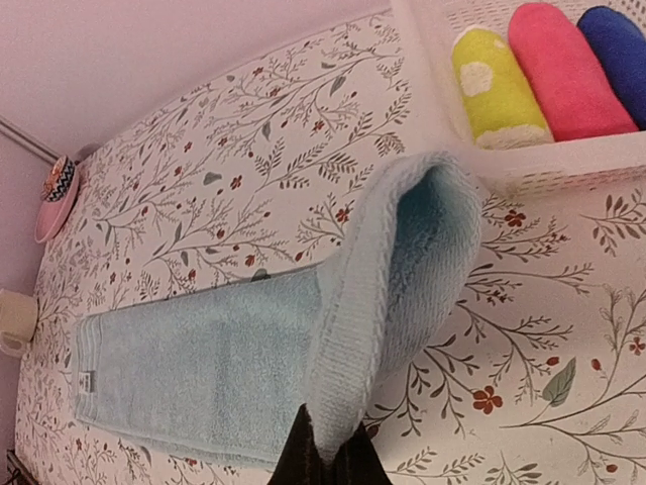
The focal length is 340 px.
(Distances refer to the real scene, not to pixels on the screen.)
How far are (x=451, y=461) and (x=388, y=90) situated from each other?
325mm

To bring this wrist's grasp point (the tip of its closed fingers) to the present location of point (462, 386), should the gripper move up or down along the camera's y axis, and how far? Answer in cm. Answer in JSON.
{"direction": "down", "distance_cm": 4.1}

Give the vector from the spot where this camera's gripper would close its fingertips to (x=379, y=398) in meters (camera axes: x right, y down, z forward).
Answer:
(0.036, 0.056, 0.123)

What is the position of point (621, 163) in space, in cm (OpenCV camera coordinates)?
(13.1, -3.4, 11.0)

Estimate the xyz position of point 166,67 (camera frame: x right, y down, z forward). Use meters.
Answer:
(-0.268, -0.293, 0.490)

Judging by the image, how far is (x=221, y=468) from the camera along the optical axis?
242mm

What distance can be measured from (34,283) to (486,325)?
898 millimetres

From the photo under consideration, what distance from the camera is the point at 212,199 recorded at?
372mm

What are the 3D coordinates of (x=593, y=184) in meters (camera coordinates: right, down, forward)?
(0.199, -0.041, 0.199)

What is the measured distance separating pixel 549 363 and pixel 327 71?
0.368 m

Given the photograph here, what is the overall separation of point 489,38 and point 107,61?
22.99 inches

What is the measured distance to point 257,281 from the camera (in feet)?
0.976

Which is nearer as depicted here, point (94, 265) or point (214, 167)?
point (214, 167)

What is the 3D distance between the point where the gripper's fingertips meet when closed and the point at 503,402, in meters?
0.149

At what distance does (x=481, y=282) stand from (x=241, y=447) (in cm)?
22.4

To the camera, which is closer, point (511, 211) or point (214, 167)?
point (511, 211)

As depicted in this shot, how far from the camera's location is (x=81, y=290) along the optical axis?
453 millimetres

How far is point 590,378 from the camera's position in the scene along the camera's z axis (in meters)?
0.159

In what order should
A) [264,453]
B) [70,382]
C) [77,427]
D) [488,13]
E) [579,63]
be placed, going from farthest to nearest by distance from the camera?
[70,382], [77,427], [488,13], [264,453], [579,63]

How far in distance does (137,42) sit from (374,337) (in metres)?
0.584

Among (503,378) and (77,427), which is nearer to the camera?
(503,378)

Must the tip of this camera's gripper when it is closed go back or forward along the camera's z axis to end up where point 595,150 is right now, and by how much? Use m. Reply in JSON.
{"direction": "forward", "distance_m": 0.024}

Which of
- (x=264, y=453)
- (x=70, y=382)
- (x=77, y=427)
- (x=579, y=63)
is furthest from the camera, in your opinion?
(x=70, y=382)

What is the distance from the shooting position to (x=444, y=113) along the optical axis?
0.160 metres

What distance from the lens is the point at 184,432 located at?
0.270 m

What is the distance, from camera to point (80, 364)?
0.375m

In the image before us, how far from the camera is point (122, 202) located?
480mm
